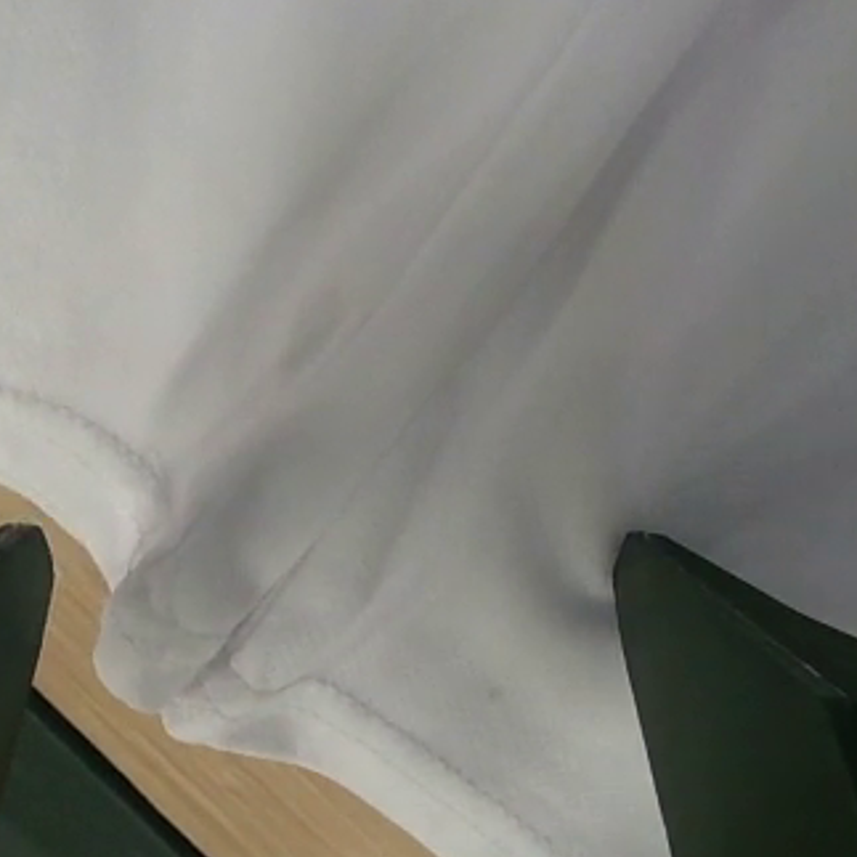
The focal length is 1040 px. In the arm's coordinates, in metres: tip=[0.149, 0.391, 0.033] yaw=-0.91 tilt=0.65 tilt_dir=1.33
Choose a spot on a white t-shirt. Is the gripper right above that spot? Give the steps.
White t-shirt: pixel (401, 200)
Where the gripper would land: (375, 507)
Error right in the picture: about 0.004 m
Error up in the picture: about 0.049 m
Picture right, in the arm's axes = (cos(yaw), sin(yaw)) = (cos(-0.91), sin(-0.91)) = (0.614, -0.790)
Picture up, in the arm's axes = (-sin(yaw), cos(yaw)) = (0.790, 0.614)
Move = error right * picture right + error up * picture up = 0.004 * (0.614, -0.790) + 0.049 * (0.790, 0.614) = (0.041, 0.027) m
Goal = tip + move = (0.149, 0.391) + (0.041, 0.027) = (0.190, 0.418) m
Length of the move = sqrt(0.041^2 + 0.027^2) = 0.049 m
Lined up (within 0.02 m)? 0.049 >= 0.02, so no
